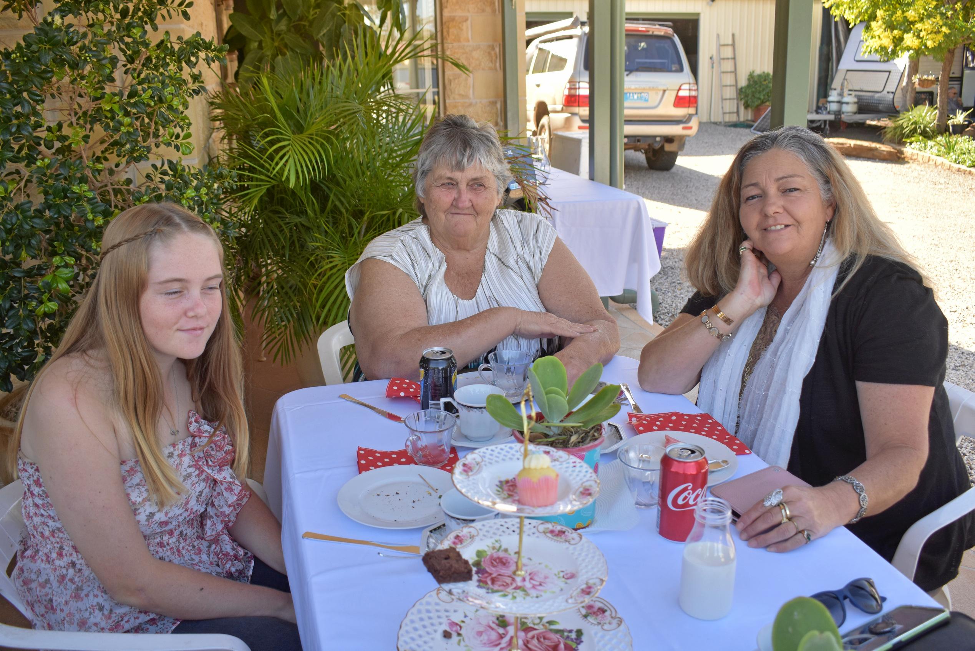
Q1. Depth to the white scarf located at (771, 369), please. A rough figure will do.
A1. Approx. 2.1m

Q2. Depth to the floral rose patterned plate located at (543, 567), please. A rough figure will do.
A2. Approx. 1.2m

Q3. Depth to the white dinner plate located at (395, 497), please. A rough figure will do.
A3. Approx. 1.7m

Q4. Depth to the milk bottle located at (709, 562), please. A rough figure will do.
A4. Approx. 1.4m

